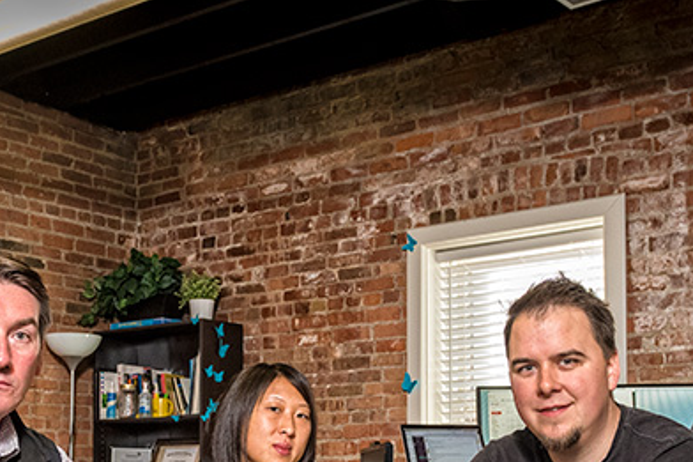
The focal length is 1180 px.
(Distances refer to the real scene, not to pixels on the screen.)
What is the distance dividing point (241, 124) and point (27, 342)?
4.61 metres

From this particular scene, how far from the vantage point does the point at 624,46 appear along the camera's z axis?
5396 millimetres

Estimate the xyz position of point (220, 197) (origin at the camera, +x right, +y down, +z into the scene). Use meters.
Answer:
(-0.73, -0.19, 6.73)

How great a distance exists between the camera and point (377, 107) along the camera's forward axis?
20.3 feet

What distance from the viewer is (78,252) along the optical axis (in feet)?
22.1

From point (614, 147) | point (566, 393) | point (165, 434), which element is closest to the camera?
point (566, 393)

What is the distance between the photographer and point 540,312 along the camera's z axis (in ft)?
7.42

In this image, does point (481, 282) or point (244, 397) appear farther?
point (481, 282)

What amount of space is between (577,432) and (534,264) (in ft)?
11.5

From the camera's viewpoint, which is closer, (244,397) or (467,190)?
(244,397)

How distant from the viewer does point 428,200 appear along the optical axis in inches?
232

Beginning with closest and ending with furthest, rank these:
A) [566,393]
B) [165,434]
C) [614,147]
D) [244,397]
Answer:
[566,393]
[244,397]
[614,147]
[165,434]

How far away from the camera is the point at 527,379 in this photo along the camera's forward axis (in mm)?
2229

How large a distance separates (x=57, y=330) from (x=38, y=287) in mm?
4463

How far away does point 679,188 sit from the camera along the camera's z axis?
513 cm

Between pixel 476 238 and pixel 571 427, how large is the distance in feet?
11.7

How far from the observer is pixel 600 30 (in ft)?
17.9

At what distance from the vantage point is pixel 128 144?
7.18m

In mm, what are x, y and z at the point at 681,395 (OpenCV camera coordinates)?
(1244, 614, 4429)

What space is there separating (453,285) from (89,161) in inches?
95.0

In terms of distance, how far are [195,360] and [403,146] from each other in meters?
1.61

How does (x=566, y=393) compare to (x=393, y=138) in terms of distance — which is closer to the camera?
(x=566, y=393)

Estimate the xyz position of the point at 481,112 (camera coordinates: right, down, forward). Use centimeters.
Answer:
(65, -57, 580)
